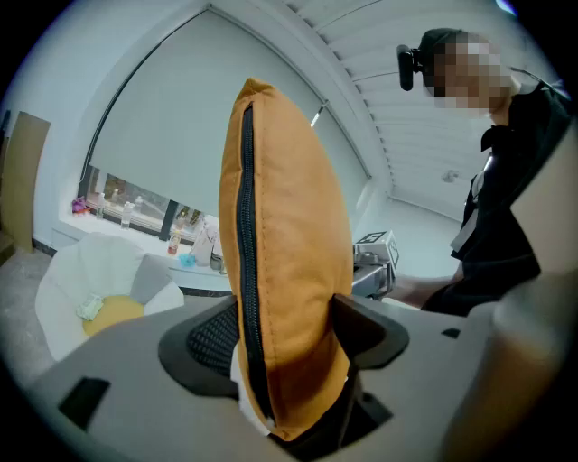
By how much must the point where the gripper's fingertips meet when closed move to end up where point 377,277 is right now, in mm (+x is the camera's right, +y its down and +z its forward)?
(121, 16, 63)

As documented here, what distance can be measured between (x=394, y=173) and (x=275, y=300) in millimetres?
3449

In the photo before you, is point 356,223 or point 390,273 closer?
point 390,273

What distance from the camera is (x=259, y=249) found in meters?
0.066

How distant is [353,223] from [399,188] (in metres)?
1.623

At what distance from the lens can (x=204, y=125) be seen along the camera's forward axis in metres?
0.850

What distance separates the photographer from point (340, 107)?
1.368 m

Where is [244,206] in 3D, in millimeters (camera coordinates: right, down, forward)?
(-22, -12, 66)

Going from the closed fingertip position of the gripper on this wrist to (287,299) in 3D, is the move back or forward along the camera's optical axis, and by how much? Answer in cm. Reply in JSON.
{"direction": "back", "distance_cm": 4.0}

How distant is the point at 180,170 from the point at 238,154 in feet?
4.126

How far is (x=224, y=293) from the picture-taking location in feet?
4.212

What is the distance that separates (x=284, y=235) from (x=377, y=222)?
11.563 feet

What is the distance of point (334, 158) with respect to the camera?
1.771 m

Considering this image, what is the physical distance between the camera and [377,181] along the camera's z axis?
243.2 centimetres

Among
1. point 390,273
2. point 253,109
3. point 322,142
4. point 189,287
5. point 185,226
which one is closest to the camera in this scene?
point 253,109

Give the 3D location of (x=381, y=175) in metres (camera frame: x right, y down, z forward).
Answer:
(1.847, -1.092, 2.309)

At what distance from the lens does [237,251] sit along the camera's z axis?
0.066 metres

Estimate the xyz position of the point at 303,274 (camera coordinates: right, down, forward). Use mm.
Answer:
(9, 26, 77)

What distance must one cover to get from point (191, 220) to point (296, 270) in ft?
5.460

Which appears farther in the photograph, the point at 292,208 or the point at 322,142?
the point at 322,142

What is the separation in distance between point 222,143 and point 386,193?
11.367 ft

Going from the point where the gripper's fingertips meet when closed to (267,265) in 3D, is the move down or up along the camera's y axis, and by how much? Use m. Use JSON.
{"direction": "up", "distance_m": 0.035}

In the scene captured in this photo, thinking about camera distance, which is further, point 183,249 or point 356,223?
point 356,223

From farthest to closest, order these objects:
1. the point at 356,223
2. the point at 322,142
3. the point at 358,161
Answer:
1. the point at 356,223
2. the point at 358,161
3. the point at 322,142

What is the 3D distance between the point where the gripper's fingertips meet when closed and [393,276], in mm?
195

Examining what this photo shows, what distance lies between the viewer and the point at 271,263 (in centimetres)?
6.8

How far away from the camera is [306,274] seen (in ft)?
0.255
